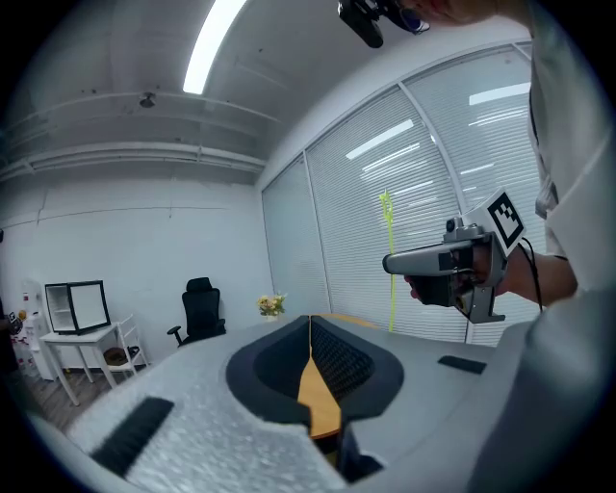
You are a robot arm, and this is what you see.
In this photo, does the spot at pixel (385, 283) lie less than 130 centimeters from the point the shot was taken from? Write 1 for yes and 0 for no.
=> 1
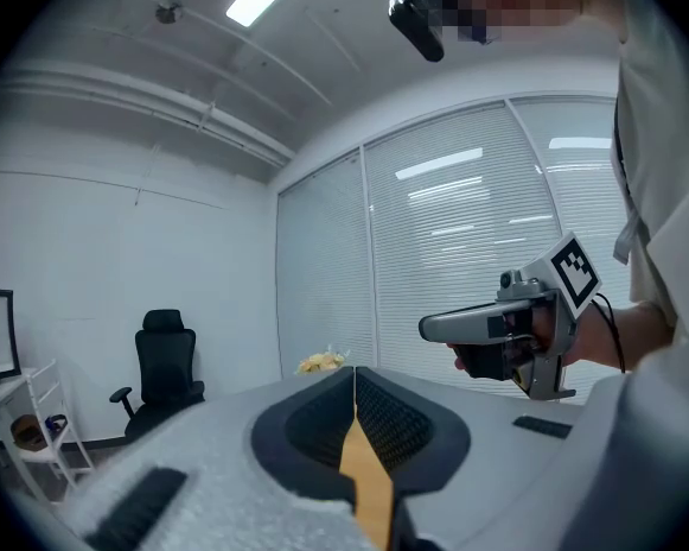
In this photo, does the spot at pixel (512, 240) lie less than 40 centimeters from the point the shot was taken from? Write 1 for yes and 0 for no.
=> 0
